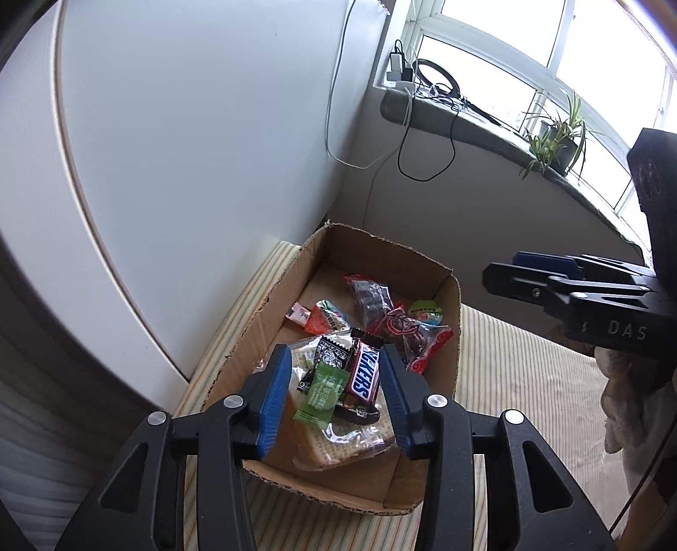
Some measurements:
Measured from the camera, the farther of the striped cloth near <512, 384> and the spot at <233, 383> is the striped cloth near <512, 384>.
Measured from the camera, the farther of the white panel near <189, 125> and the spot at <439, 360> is the spot at <439, 360>.
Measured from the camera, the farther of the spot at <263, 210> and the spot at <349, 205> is the spot at <349, 205>.
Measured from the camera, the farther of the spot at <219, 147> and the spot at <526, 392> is the spot at <526, 392>.
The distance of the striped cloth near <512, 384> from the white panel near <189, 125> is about 41.8 centimeters.
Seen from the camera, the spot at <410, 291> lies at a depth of 32.2 centimeters.
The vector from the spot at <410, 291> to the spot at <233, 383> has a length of 23.1 centimeters.
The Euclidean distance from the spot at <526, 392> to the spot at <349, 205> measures 62.1 centimeters.
